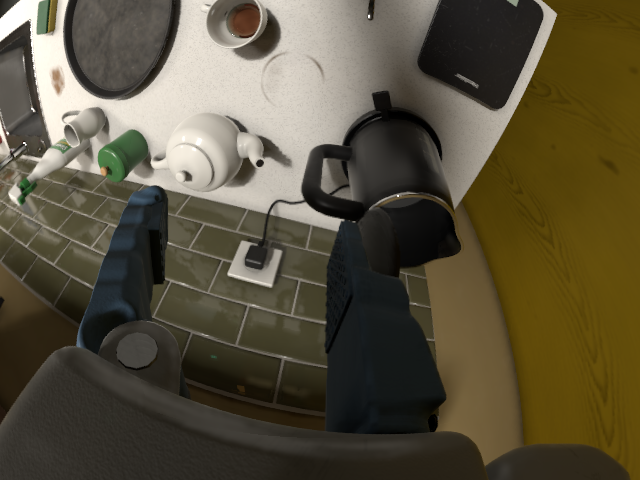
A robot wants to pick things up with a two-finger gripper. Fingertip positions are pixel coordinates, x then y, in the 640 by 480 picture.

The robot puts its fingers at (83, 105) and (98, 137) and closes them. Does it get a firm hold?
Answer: No

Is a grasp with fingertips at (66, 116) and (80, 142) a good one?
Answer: No

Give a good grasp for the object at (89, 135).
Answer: [[76, 112], [90, 140]]

